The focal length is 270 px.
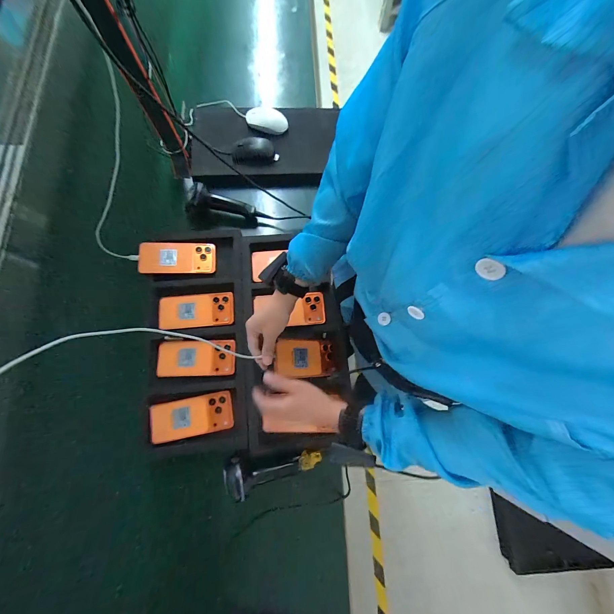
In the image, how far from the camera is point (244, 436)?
540mm

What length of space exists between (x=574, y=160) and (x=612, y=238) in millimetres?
47

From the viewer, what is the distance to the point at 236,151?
26.07 inches

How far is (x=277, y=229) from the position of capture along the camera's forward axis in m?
0.698

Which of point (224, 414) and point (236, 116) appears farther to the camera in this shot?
point (236, 116)

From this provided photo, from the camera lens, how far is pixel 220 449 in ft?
1.736

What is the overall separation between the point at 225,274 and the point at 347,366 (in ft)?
1.151

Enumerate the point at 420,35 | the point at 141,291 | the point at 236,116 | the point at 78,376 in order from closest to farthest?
1. the point at 420,35
2. the point at 78,376
3. the point at 141,291
4. the point at 236,116

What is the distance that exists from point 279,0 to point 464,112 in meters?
1.048

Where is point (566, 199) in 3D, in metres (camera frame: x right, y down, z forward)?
(0.150, -0.062, 0.155)

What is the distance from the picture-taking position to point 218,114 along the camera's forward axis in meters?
0.710

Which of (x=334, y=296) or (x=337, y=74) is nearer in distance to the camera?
(x=334, y=296)

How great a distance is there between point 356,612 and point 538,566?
0.728 metres

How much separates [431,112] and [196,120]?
2.336 feet

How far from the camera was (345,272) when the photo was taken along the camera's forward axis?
52.7 centimetres

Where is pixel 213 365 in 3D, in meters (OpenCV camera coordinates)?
(-0.201, 0.126, 0.576)

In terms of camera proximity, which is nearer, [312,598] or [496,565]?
[312,598]

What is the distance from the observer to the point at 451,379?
11.55 inches

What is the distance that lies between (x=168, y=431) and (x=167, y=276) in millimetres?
327

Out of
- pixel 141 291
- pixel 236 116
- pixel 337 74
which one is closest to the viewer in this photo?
pixel 141 291

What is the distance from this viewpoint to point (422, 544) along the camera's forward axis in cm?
118.8

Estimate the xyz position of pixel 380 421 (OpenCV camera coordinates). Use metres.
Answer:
(0.100, 0.157, 0.367)

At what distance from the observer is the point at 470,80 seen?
181 millimetres
